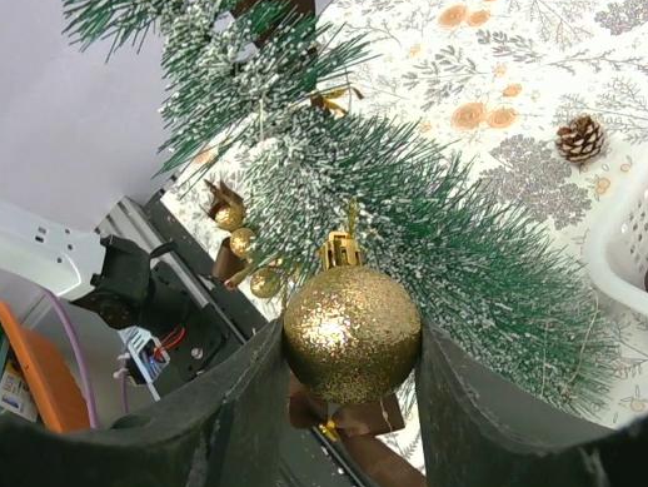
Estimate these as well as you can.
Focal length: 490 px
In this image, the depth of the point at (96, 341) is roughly 28.5 in.
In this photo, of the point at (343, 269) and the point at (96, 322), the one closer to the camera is the point at (343, 269).
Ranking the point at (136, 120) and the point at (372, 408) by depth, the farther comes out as the point at (136, 120).
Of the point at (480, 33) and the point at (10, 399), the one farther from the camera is the point at (480, 33).
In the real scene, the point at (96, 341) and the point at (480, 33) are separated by 26.7 in, point to point.
